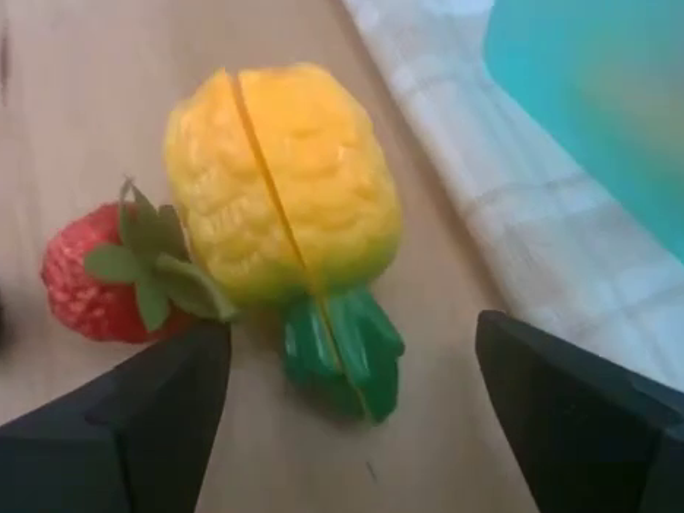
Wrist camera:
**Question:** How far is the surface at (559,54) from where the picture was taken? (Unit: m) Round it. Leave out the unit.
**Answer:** 0.13

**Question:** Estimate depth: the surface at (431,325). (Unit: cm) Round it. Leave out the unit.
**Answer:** 12

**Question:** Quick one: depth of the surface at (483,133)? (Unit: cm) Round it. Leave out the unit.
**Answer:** 14

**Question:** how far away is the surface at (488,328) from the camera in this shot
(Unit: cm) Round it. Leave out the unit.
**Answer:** 11

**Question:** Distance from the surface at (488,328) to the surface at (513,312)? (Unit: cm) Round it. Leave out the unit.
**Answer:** 2

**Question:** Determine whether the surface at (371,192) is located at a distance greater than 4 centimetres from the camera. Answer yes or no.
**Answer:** Yes

